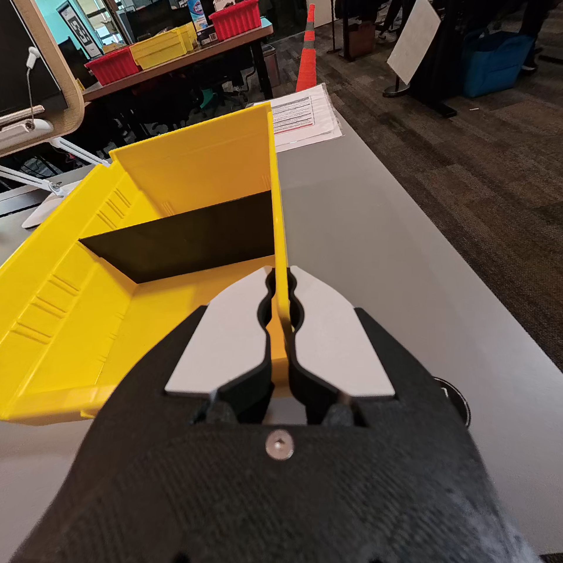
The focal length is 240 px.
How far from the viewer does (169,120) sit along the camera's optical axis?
2.05 meters

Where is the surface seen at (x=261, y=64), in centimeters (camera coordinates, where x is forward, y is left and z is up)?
(155.9, 13.3, 143.3)

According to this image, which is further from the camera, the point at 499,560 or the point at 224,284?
the point at 224,284

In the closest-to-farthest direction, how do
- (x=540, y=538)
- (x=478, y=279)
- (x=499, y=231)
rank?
(x=540, y=538)
(x=478, y=279)
(x=499, y=231)

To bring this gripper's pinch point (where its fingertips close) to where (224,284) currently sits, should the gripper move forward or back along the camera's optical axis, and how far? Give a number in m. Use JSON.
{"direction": "forward", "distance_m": 0.103}

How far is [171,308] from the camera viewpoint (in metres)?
0.24

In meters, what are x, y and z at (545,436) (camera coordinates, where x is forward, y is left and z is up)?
(0.128, -0.143, -0.084)

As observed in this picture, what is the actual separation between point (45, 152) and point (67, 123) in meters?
2.04

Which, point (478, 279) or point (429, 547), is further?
point (478, 279)

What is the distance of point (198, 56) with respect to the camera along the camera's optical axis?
1.26 m

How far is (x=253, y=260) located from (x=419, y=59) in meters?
2.46

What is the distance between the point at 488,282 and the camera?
0.94 m

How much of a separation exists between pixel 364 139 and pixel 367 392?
2.23m

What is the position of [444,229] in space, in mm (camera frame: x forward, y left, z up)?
(1144, -789, 251)

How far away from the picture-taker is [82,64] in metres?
1.95

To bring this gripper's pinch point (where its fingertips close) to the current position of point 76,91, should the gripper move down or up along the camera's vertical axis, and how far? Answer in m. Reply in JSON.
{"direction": "up", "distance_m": 0.265}

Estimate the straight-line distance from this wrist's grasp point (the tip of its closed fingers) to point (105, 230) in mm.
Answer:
223

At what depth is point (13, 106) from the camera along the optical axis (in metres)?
0.34

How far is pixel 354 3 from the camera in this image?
3.02 metres

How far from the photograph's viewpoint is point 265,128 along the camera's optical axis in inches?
10.98

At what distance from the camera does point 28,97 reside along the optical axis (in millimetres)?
333

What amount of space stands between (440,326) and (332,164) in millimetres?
274

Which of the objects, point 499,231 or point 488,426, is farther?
point 499,231

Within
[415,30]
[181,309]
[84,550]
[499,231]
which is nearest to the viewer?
[84,550]

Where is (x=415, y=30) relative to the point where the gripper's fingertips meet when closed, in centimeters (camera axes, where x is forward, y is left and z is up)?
(158.7, -98.7, 183.6)

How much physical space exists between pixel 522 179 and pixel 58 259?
183.6cm

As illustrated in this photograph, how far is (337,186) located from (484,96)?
8.240ft
